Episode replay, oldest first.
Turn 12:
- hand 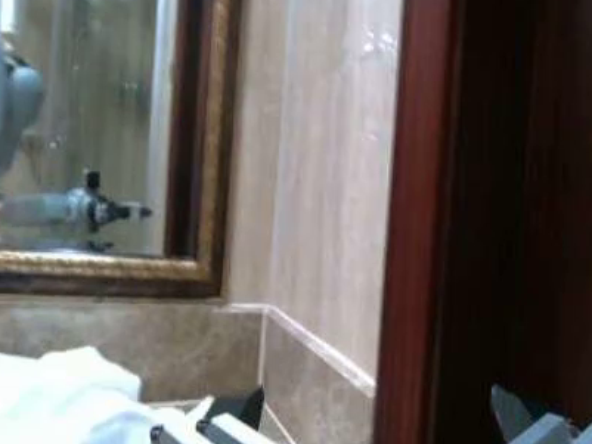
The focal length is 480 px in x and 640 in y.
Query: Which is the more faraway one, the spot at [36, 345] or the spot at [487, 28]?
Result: The spot at [36, 345].
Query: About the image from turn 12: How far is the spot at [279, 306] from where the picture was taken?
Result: Roughly 80.2 cm from the viewpoint.
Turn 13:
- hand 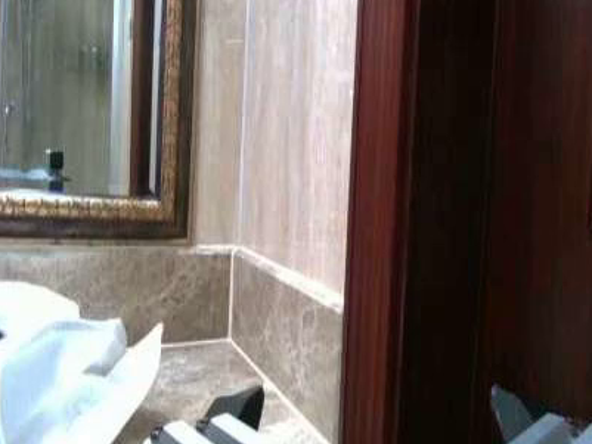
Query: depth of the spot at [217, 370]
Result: 70.0 cm, roughly.
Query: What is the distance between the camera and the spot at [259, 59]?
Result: Its depth is about 77.5 cm.
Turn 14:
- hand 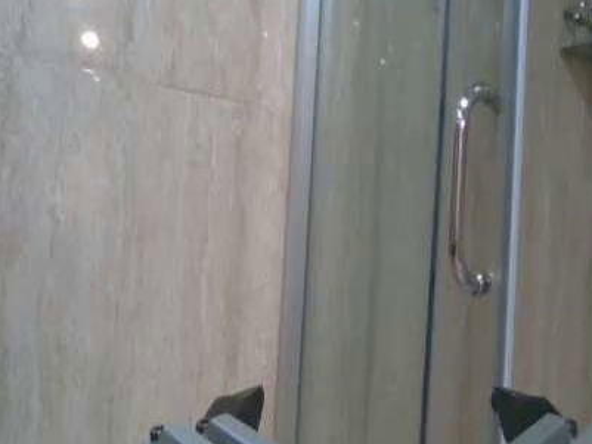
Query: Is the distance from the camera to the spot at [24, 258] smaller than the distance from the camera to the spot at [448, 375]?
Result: No.
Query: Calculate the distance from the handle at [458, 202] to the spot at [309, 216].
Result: That's roughly 38.3 cm.
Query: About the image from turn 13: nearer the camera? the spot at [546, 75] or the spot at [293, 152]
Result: That would be the spot at [546, 75].
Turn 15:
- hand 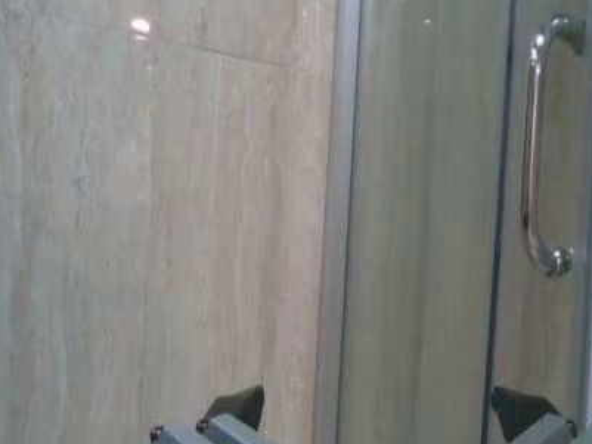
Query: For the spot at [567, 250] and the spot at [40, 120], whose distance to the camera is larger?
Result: Looks like the spot at [40, 120].
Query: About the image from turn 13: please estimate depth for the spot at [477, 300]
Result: About 46.6 cm from the camera.
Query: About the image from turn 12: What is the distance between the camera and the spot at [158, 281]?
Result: Its depth is about 75.8 cm.
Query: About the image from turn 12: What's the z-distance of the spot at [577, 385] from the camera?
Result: 39.7 cm, roughly.
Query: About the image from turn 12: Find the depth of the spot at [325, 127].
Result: I'd say 69.4 cm.
